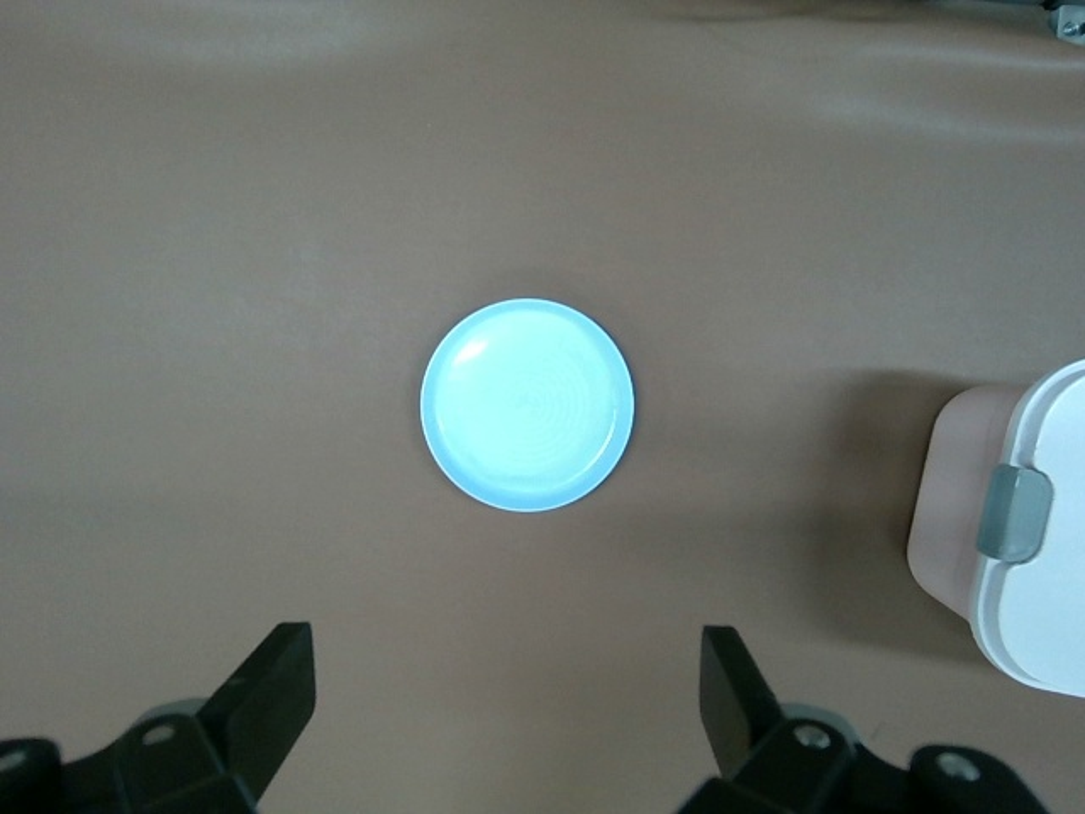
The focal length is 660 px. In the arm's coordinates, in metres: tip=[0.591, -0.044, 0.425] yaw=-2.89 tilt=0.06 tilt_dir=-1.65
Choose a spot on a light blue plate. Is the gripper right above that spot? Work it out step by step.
Light blue plate: at (526, 385)
Where the gripper would land: (528, 468)
Offset right in the picture ≈ -0.001 m
Offset up in the picture ≈ 0.073 m
Picture right, in the arm's axes = (cos(yaw), sin(yaw)) = (cos(-2.89), sin(-2.89)) = (-0.969, -0.249)
Picture up, in the arm's axes = (-sin(yaw), cos(yaw)) = (0.249, -0.969)
Move = offset right · picture right + offset up · picture up = -0.001 · (-0.969, -0.249) + 0.073 · (0.249, -0.969) = (0.019, -0.070) m
Goal = tip + move = (0.591, -0.044) + (0.019, -0.070) = (0.610, -0.114) m
Length of the move = √(0.019² + (-0.070)²) = 0.073 m
Lined up (within 0.02 m)? 0.073 ≥ 0.02, so no
